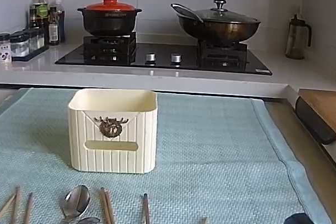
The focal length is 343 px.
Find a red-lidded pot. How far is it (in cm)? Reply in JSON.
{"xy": [110, 18], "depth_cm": 123.3}
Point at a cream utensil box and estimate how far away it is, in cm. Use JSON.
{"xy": [113, 130], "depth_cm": 60.0}
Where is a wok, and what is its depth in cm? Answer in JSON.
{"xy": [217, 23], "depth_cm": 113.2}
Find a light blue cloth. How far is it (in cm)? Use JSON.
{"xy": [217, 168], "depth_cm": 64.7}
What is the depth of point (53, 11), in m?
1.47
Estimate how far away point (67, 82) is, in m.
1.08
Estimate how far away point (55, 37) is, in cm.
149.5
